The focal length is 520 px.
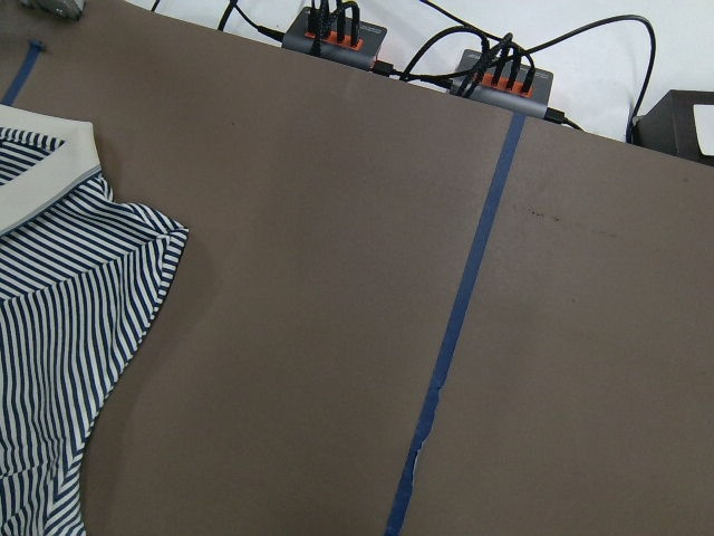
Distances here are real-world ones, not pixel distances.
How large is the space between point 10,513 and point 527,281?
1.266 ft

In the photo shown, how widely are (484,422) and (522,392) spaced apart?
0.034 metres

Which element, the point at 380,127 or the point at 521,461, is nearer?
the point at 521,461

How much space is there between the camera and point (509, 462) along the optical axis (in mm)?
348

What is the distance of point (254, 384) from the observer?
364mm

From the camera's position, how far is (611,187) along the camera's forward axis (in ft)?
1.296

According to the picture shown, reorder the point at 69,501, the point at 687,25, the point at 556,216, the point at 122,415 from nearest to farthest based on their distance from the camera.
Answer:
1. the point at 69,501
2. the point at 122,415
3. the point at 556,216
4. the point at 687,25

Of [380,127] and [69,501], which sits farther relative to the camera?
[380,127]

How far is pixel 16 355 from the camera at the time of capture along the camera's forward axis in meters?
0.373

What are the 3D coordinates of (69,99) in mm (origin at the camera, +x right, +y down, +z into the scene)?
(-239, -138, 425)

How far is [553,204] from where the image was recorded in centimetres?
39.2

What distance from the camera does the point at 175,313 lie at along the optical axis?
1.249ft

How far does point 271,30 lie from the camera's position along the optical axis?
1.736 feet

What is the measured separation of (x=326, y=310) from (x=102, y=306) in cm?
16.4

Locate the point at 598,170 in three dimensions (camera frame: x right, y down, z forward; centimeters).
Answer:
(18.5, -7.4, 39.8)

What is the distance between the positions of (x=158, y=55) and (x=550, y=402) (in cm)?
41.1

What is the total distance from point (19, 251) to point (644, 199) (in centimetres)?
47.7

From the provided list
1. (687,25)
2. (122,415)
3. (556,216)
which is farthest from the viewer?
(687,25)

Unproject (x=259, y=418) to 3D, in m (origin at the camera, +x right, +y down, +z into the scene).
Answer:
(-0.069, 0.105, 0.358)

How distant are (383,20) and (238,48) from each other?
0.191 metres

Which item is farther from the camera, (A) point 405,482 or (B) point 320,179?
(B) point 320,179

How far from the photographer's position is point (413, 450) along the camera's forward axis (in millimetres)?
351

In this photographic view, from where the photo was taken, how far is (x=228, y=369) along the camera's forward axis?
0.368 m
